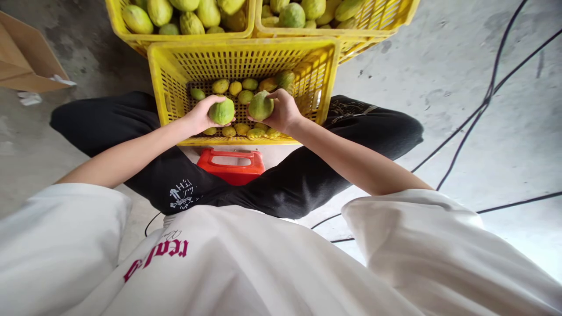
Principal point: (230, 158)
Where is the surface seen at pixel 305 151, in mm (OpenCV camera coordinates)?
(168, -20, 305)

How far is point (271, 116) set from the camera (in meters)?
0.303

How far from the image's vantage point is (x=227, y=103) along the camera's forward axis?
0.937ft

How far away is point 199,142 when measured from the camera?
43.5 cm

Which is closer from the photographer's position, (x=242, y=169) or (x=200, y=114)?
(x=200, y=114)

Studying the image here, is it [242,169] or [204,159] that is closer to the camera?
[242,169]

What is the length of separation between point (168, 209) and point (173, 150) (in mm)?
191

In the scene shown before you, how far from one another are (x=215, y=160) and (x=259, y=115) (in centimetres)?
46.0

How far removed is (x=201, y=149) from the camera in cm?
73.2

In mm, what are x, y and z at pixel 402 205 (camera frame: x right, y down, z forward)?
(201, 72, 159)

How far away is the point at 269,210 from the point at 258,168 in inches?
8.60

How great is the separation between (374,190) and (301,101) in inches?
17.95

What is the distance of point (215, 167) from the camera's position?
476mm

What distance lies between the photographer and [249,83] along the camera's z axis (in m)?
0.535

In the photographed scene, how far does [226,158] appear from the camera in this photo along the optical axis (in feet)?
2.358

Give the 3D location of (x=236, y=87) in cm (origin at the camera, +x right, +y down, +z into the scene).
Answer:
(2.8, -37.4, 54.8)

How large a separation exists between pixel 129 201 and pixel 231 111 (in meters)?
0.293

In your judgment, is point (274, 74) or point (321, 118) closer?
point (321, 118)

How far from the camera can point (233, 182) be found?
0.415m

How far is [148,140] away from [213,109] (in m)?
0.152

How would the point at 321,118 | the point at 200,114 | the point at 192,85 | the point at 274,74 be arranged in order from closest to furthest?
the point at 200,114 < the point at 321,118 < the point at 274,74 < the point at 192,85

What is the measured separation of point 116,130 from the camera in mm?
234

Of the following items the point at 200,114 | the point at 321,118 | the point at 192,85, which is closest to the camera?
the point at 200,114
